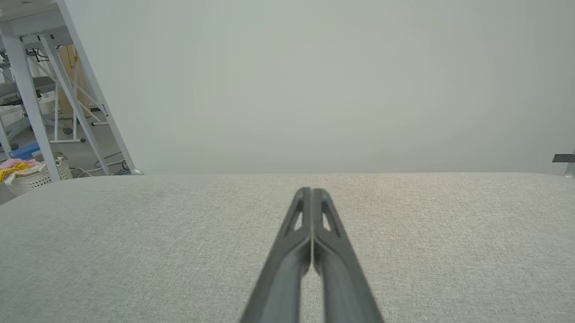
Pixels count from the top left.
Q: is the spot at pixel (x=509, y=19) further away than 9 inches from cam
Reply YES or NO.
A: YES
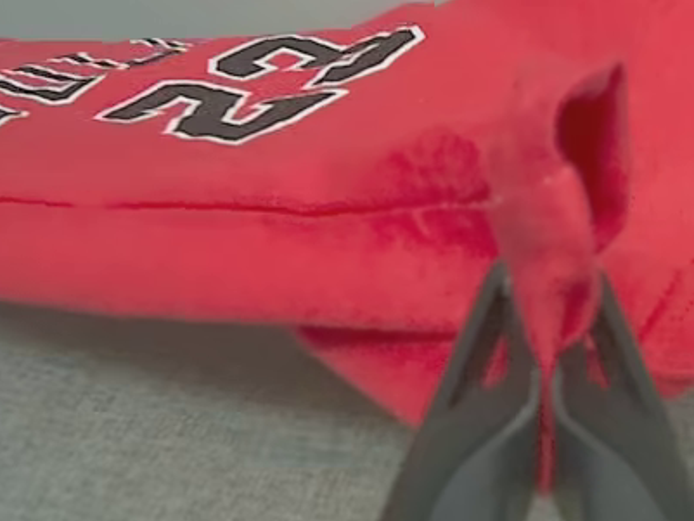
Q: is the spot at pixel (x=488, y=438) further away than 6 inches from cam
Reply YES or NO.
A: NO
